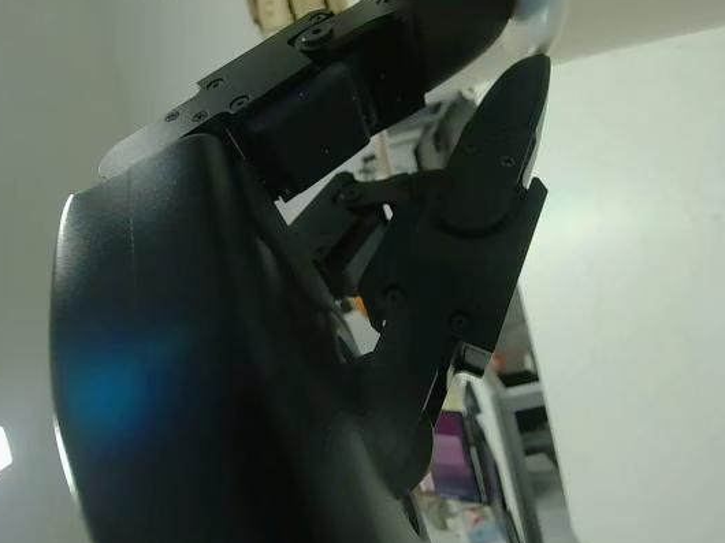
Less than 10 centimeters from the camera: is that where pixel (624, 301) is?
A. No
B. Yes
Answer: A
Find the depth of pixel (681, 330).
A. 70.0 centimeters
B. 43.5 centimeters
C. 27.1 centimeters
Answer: C
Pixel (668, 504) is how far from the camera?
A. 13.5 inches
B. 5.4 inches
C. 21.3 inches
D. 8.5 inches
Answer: A
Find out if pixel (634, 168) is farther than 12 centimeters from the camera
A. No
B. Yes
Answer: B
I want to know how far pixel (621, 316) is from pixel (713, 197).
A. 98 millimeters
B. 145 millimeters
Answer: B
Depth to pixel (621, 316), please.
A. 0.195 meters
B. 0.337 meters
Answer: B
